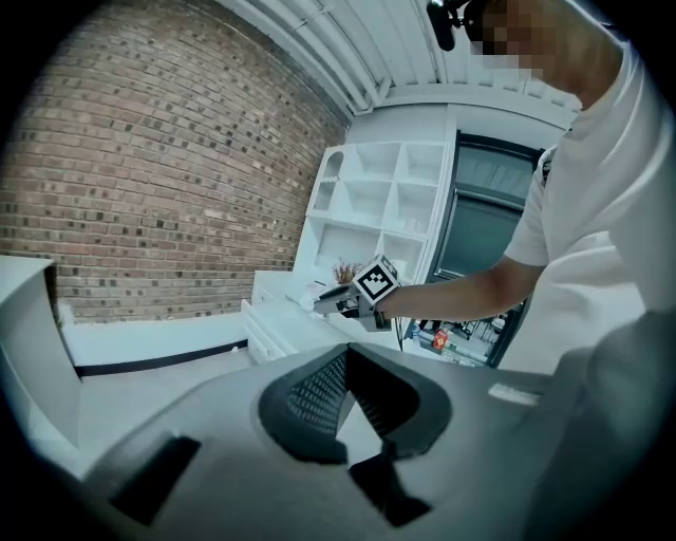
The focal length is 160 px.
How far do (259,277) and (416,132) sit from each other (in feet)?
6.13

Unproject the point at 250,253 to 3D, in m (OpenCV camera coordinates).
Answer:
(-0.723, -0.127, 1.165)

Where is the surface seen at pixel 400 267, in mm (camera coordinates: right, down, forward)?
(371, -7, 965)

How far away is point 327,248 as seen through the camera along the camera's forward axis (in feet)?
5.06

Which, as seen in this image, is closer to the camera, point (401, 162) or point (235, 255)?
point (401, 162)

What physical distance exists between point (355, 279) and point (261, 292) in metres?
0.97

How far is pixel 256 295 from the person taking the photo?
43.06 inches

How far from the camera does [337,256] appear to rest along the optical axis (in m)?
1.48

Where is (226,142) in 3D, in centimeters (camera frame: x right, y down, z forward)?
(-74.0, -81.7, 72.6)

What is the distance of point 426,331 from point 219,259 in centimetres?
199.9

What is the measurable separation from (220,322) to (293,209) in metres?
1.15

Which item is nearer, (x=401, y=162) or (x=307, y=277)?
(x=401, y=162)

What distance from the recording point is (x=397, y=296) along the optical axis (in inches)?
12.79

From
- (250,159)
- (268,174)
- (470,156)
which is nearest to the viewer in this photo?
(250,159)

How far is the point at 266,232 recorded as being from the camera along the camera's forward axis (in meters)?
1.22

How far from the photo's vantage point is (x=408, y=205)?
1094 mm

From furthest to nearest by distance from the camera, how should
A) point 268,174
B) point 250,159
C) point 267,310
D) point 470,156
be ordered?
point 470,156 → point 268,174 → point 250,159 → point 267,310

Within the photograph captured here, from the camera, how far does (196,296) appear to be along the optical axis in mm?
888

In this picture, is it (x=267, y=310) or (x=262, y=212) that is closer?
(x=267, y=310)

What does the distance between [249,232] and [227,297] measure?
540 mm

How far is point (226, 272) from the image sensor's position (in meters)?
1.04

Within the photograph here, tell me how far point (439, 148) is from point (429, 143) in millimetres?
77

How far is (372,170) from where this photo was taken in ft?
4.15
